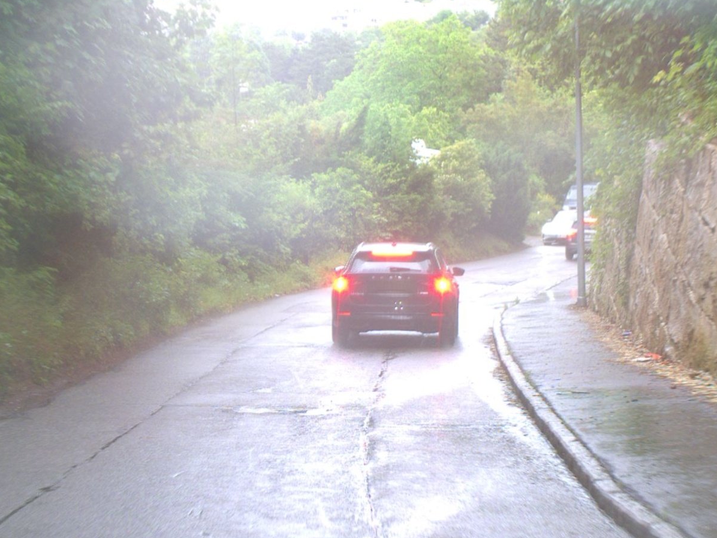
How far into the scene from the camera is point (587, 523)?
449 inches

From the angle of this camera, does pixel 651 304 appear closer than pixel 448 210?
Yes

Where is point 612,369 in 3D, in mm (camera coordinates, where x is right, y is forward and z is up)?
(2636, 21304, -1039)

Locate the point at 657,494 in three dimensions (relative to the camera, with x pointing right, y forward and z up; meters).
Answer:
(1.69, 11.62, -1.26)

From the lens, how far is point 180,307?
31479 mm

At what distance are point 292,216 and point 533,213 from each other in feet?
96.4

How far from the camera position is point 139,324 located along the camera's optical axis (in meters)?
27.3

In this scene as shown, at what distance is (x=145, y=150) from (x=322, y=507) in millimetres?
14001

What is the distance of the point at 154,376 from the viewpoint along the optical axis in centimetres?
2261

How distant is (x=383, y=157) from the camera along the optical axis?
6137 cm

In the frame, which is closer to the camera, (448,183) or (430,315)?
(430,315)

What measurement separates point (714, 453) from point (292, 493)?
271 centimetres

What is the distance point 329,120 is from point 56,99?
4094 centimetres

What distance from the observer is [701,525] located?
10004 mm

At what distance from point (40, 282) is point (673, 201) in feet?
27.0

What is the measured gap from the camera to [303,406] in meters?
18.9

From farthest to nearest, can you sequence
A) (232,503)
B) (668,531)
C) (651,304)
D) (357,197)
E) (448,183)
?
(448,183)
(357,197)
(651,304)
(232,503)
(668,531)

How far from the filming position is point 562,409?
56.0 feet

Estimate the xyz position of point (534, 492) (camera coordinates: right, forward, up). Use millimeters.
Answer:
(1082, 12647, -1366)

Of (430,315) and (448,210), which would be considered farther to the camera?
(448,210)

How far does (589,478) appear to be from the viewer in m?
13.3

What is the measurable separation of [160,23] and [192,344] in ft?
15.4

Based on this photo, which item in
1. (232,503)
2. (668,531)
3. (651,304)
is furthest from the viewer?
(651,304)
